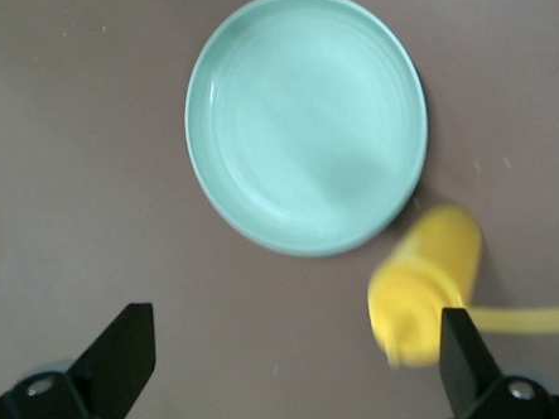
Hey, is the yellow bottle near <428, 280> within 20 centimetres of your fingertips right now? (Y/N)
Answer:
Y
In a straight line, how far is the mint-green plate near <307, 120> from the fingertips? (Unit: cm) No need to be exact. Don't use digits.
Answer:
Twenty-four centimetres
